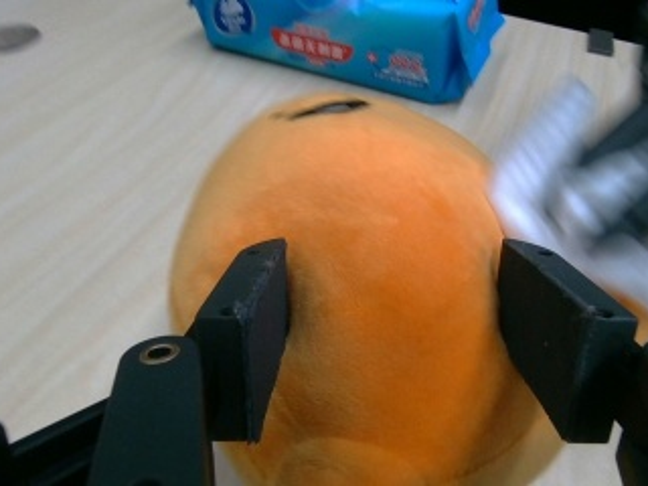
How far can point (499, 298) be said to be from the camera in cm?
9.4

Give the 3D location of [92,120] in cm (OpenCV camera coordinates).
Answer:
(-14.6, -7.8, 28.8)

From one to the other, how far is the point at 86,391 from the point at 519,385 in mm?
159

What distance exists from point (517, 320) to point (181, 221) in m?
0.19

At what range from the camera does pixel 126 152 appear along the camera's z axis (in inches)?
10.54

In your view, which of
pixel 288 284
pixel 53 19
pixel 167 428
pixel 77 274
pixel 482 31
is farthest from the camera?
pixel 53 19

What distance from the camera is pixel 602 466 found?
0.15 m

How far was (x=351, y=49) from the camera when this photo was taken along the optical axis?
0.963 feet

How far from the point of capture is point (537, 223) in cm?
9.6

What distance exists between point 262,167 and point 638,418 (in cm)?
9.4

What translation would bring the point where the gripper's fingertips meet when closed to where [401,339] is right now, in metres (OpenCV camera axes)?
(-0.002, 0.012, -0.023)

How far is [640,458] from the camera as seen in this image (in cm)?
6.1

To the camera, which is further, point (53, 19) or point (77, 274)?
point (53, 19)

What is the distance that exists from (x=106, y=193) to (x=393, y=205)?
201 mm

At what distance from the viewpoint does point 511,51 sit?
1.161 feet

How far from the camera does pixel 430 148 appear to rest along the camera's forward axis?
104 millimetres

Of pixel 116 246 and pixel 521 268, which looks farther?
pixel 116 246

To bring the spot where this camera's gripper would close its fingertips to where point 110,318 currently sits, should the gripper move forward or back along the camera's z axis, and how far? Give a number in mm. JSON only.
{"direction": "forward", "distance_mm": 82}

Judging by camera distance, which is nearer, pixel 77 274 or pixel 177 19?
pixel 77 274

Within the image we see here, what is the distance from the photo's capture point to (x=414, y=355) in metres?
0.09

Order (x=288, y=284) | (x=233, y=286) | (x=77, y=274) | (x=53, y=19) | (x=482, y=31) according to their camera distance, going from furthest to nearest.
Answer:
(x=53, y=19), (x=482, y=31), (x=77, y=274), (x=288, y=284), (x=233, y=286)

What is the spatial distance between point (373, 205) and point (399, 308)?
0.02 m

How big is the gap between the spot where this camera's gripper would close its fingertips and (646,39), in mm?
100

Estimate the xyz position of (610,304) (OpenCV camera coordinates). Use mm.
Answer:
(46, 10, 67)

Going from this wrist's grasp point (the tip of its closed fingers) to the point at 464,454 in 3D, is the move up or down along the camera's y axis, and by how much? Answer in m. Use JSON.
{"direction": "down", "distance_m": 0.035}

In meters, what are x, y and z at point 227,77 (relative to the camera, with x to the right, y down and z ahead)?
(-0.069, -0.119, 0.321)

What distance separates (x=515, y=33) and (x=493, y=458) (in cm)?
39.2
